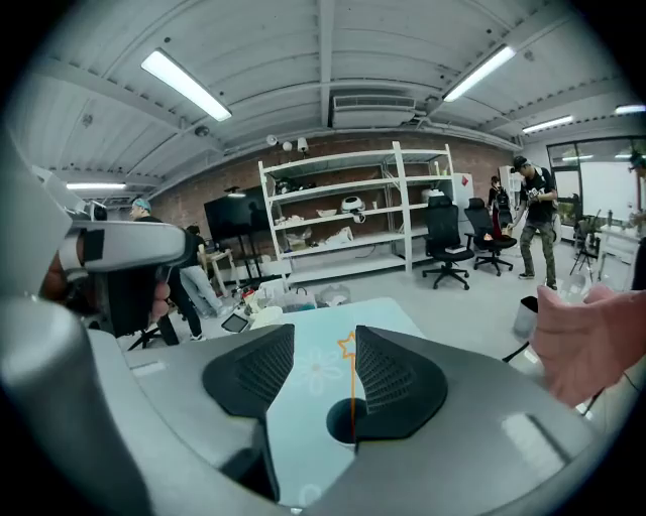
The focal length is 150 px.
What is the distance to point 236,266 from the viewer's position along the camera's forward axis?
9.354ft

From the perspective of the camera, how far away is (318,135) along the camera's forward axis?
226.6cm

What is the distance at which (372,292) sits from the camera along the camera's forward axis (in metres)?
1.889

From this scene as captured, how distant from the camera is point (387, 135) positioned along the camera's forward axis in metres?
2.263

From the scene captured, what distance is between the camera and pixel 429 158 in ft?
6.816

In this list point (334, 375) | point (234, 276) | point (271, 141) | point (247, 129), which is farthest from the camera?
point (234, 276)

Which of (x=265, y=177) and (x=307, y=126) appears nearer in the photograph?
(x=265, y=177)

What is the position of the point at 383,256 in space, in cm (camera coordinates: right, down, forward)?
(108.3, 2.8, 260.2)

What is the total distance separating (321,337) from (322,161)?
215.2cm

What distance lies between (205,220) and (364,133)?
3.556 m

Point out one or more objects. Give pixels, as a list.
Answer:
- ceiling tube lamps [188, 85]

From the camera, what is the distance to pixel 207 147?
1.979 m

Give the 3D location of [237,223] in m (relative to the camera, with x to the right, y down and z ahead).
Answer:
(-1.383, -0.519, 2.280)

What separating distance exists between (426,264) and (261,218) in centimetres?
279.5

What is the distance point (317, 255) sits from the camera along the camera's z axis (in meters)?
2.791

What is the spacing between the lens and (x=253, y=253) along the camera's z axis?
2571 mm

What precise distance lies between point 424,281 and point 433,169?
2.148 m

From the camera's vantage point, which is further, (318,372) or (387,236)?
(387,236)
